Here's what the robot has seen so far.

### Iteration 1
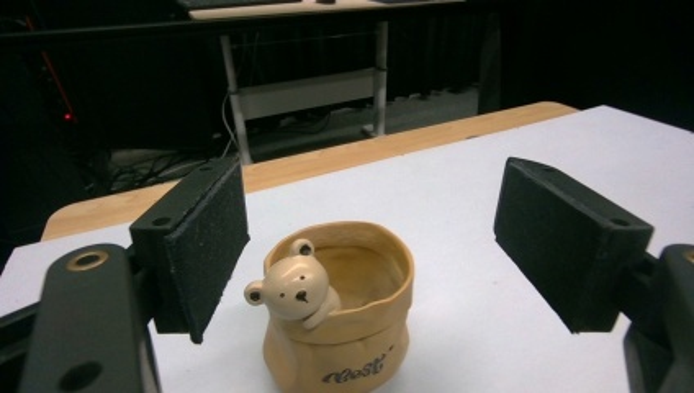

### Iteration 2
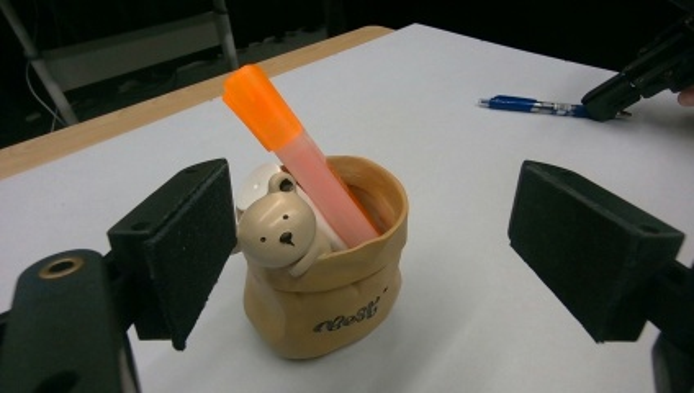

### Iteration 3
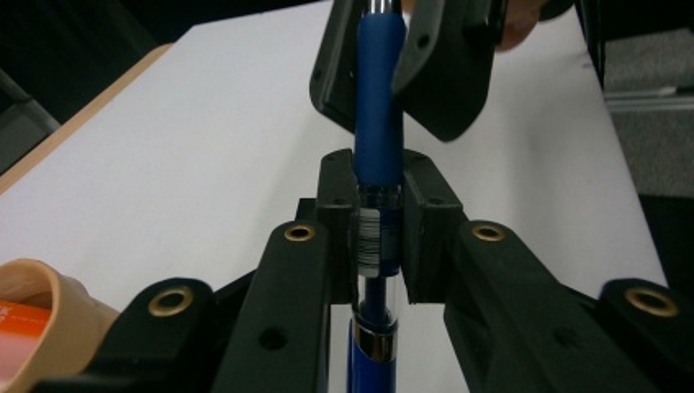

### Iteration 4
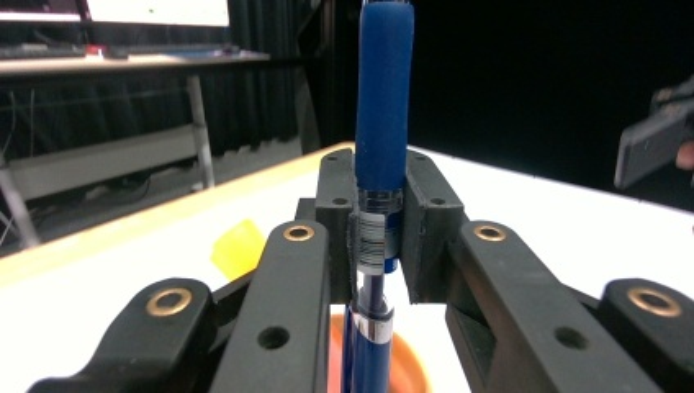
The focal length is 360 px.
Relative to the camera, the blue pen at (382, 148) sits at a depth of 76 mm.
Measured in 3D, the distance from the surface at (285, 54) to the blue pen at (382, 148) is 2566 mm.
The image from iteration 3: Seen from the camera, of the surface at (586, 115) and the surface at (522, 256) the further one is the surface at (586, 115).
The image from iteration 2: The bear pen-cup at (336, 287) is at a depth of 148 mm.
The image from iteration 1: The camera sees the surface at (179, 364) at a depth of 220 mm.
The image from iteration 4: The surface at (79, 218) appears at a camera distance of 1635 mm.
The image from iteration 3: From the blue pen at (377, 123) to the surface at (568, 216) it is 138 mm.
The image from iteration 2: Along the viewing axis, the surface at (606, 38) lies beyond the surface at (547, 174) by 622 mm.
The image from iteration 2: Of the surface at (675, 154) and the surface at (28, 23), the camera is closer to the surface at (675, 154).
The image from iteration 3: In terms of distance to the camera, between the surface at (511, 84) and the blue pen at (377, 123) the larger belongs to the surface at (511, 84).
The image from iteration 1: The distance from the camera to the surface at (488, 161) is 434 mm.
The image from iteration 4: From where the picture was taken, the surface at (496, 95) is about 870 mm away.
